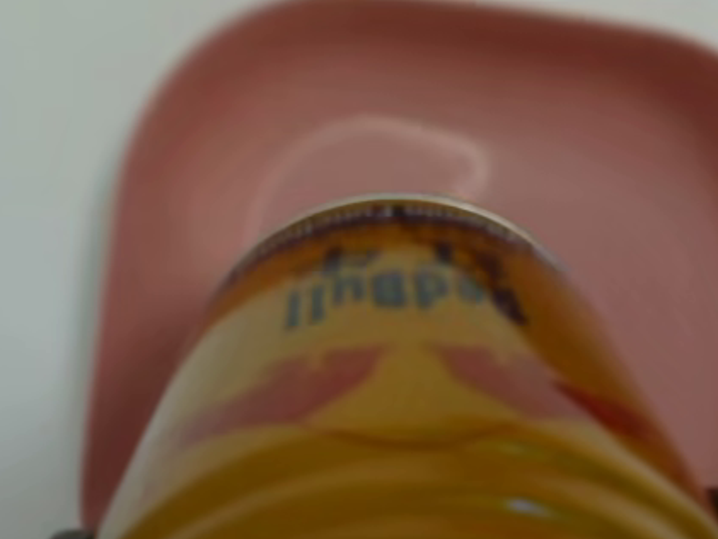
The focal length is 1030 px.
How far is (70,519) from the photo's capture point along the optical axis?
22.8 centimetres

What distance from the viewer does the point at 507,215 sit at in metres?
0.214

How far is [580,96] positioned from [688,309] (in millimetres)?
49

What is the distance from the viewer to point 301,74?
22.1 centimetres

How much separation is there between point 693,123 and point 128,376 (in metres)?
0.130

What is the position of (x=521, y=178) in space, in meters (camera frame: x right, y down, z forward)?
(0.034, -0.019, 0.214)

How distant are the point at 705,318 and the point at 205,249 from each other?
105 mm

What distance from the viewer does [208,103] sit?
8.78 inches

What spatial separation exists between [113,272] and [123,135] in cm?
3.0

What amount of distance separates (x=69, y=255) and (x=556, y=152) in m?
0.107

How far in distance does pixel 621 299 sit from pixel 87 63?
12.4 centimetres

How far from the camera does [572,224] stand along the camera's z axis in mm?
213

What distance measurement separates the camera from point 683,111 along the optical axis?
0.210 metres

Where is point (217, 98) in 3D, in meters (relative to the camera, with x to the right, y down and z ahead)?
(-0.030, -0.036, 0.223)

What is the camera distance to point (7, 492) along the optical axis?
0.230 metres

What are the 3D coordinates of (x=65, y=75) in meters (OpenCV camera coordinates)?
(-0.064, -0.042, 0.228)

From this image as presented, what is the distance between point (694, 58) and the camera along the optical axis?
0.208 meters

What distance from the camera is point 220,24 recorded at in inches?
8.77
